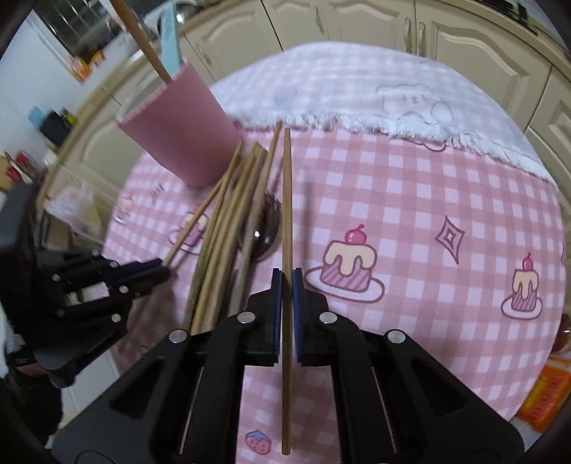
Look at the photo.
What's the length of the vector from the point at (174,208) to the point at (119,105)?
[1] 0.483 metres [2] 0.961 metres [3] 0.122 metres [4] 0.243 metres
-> 2
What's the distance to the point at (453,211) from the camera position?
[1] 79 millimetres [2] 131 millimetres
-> 2
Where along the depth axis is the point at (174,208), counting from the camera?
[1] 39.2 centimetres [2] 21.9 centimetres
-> 2
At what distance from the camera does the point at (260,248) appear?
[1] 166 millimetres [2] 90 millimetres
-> 1
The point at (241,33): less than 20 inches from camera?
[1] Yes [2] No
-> 2
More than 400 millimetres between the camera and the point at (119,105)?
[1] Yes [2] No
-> 1
